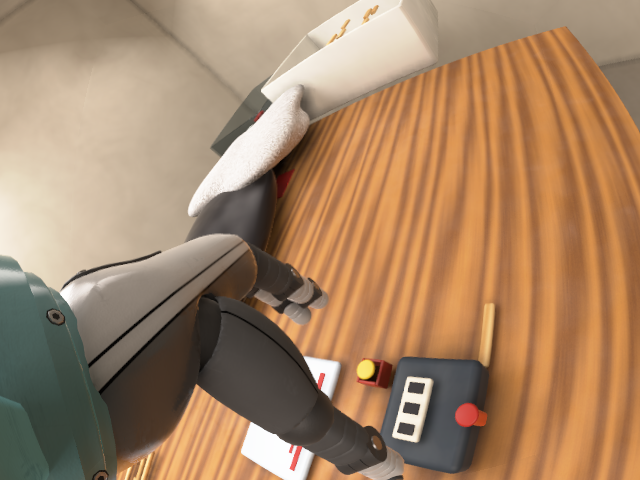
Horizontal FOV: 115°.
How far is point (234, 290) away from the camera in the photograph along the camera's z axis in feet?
0.35

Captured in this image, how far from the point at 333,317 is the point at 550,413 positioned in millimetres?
355

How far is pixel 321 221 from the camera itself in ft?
2.25

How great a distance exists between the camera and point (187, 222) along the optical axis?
6.205 feet

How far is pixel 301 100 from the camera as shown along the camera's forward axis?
101.5cm

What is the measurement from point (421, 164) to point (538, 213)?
10.29 inches

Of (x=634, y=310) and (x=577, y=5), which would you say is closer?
(x=634, y=310)

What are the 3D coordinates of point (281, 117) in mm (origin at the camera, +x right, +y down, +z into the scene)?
(-110, -350, 857)

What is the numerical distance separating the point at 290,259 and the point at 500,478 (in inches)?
22.08

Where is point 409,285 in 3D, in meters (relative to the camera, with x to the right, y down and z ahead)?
(0.130, 0.066, 0.448)

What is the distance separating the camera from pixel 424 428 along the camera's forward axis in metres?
0.27

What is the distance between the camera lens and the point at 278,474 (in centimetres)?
37.7

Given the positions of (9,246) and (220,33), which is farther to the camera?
(220,33)

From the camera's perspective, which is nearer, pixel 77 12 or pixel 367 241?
pixel 367 241

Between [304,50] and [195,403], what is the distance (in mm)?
1366

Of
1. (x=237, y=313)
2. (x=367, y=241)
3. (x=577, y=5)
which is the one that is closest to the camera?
(x=237, y=313)

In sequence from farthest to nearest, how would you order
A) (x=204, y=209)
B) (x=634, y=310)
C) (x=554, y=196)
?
(x=204, y=209) → (x=554, y=196) → (x=634, y=310)

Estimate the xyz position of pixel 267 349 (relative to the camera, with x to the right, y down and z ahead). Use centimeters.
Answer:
(-1.4, 3.0, 8.3)

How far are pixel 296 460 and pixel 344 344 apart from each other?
19.1cm

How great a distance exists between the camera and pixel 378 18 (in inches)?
27.11

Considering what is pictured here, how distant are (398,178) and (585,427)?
1.692 ft

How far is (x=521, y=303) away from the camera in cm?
32.0

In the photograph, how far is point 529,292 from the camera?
12.57 inches
